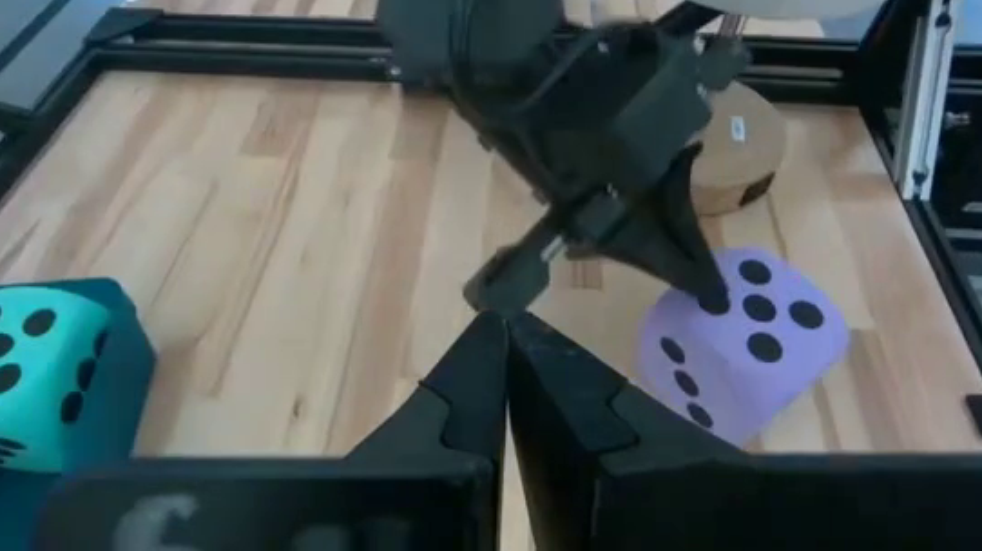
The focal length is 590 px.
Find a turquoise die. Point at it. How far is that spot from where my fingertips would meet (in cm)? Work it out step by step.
Where the fingertips would meet: pixel (511, 332), depth: about 11.0 cm
Turquoise die: pixel (0, 379), depth: about 29.2 cm
Forward = object depth - fingertip depth = 29.2 - 11.0 = 18.2 cm
Right of the fingertips: about -23.9 cm
Down from the fingertips: about 5.6 cm
Distance = sqrt(forward^2 + right^2 + down^2) = sqrt(18.2^2 + (-23.9)^2 + 5.6^2) = 30.6 cm
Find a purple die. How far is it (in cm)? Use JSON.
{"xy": [736, 354], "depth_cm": 29.0}
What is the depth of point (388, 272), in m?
0.424
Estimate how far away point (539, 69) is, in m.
0.256
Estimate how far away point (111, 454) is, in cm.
33.1
